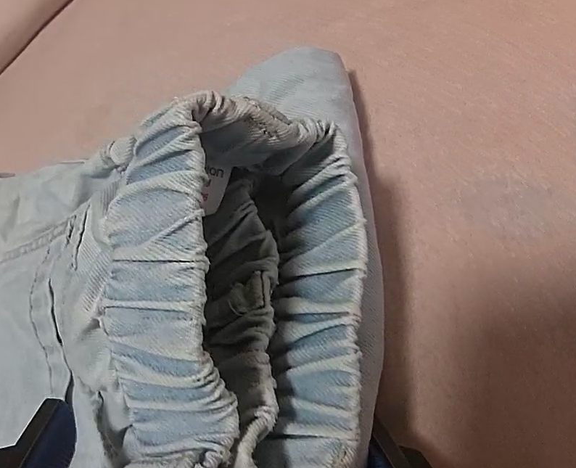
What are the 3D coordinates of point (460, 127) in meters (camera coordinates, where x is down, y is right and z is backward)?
(-0.034, 0.055, -0.132)

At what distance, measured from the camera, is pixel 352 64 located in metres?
0.166

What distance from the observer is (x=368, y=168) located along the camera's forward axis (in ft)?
0.470

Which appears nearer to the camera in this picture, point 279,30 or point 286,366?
point 286,366

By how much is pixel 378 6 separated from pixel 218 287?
14.1cm

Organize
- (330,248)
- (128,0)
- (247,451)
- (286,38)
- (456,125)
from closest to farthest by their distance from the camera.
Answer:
(247,451)
(330,248)
(456,125)
(286,38)
(128,0)

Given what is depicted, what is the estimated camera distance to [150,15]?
292 millimetres

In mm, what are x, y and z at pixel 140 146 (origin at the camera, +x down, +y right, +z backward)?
(-18, -30, -88)

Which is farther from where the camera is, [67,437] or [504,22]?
[504,22]

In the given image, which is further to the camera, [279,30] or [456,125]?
[279,30]

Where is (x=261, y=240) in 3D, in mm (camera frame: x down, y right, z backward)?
(2, -6, -108)

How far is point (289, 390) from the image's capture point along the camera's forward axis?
3.61 inches

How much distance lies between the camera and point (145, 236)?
8.5 centimetres

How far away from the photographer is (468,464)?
9.2 centimetres

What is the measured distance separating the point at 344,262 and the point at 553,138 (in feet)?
0.253

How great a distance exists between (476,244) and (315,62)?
79 mm

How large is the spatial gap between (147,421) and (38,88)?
0.411m

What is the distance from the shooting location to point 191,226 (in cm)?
8.2

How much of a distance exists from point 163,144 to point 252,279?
38mm

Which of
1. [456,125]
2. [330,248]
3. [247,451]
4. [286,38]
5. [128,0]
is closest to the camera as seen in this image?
[247,451]

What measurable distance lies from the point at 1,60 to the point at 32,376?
0.559 meters

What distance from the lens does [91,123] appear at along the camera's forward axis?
0.877 ft

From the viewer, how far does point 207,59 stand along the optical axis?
221mm
